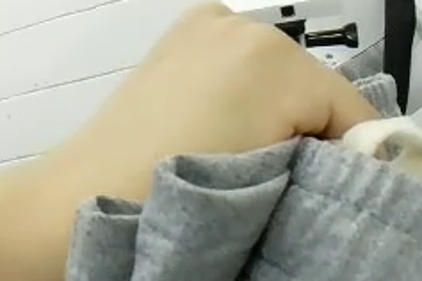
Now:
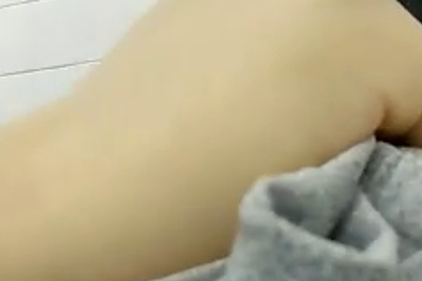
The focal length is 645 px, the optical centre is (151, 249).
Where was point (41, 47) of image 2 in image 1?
[80, 58]
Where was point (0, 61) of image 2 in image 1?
[42, 75]
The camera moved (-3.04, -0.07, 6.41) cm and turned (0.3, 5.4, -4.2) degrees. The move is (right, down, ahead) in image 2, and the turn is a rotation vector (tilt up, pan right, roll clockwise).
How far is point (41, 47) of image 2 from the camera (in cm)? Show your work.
In image 1: (80, 58)
Lens distortion: too large to triangulate
Depth ≈ 172.1 cm
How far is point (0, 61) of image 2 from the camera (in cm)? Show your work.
In image 1: (42, 75)
Lens distortion: too large to triangulate
Depth ≈ 174.9 cm
